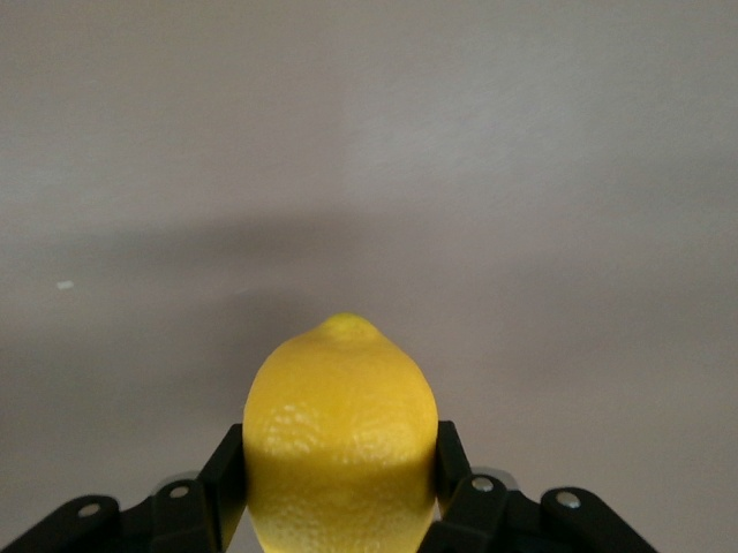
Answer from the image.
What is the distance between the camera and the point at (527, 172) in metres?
0.277 meters
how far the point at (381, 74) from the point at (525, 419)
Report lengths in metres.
0.249 meters
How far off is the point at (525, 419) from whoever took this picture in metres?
0.314 meters
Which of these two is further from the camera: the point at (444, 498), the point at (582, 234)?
the point at (582, 234)
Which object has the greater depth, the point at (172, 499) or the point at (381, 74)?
the point at (381, 74)
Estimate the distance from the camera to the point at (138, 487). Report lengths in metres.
0.325 meters
